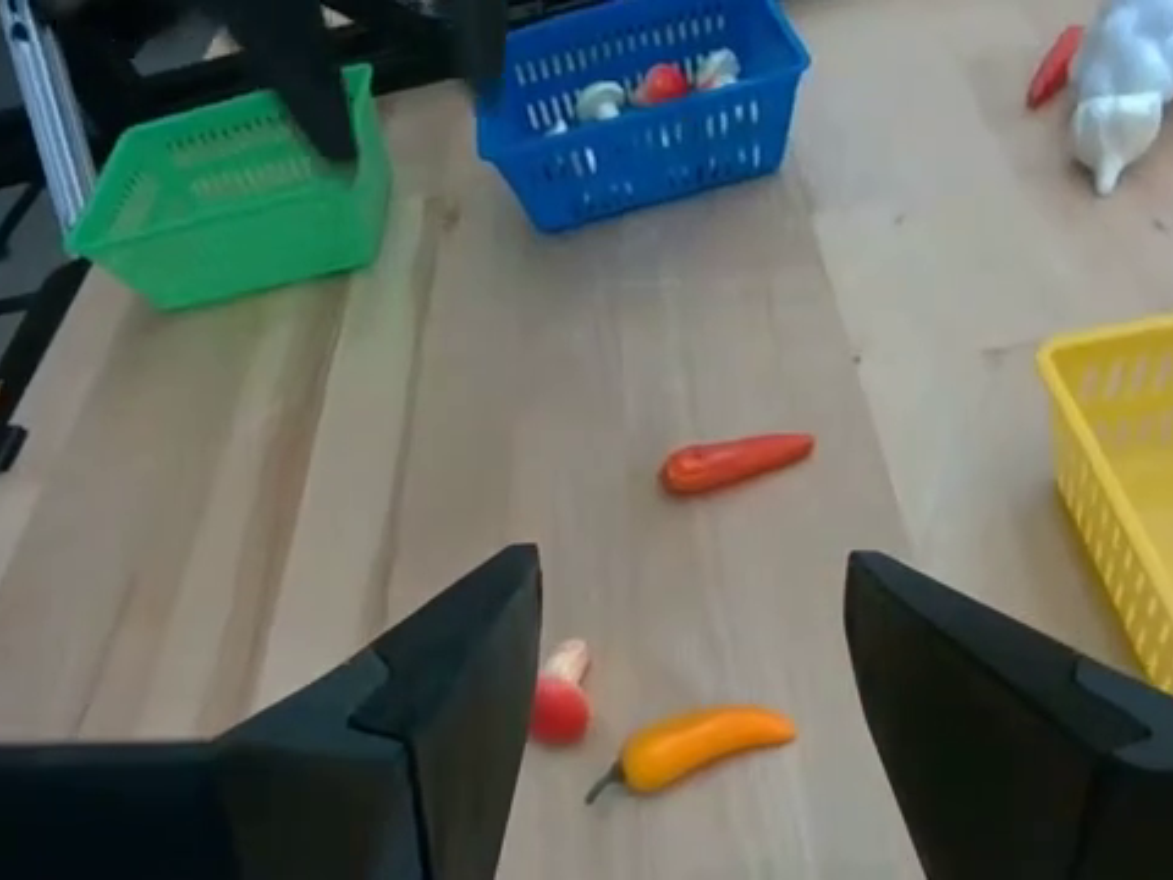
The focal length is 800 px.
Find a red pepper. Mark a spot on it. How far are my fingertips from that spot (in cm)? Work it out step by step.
Where the fingertips would meet: at (702, 581), depth ≈ 10.9 cm
Red pepper: at (734, 460), depth ≈ 28.6 cm
Ahead = object depth − fingertip depth = 28.6 − 10.9 = 17.7 cm
Right of the fingertips ≈ 2.9 cm
Down from the fingertips ≈ -1.3 cm
Straight-line distance = √(ahead² + right² + down²) = √(17.7² + 2.9² + (-1.3)²) = 18.0 cm
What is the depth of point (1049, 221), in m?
0.334
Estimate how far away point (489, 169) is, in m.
0.446
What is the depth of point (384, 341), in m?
0.381
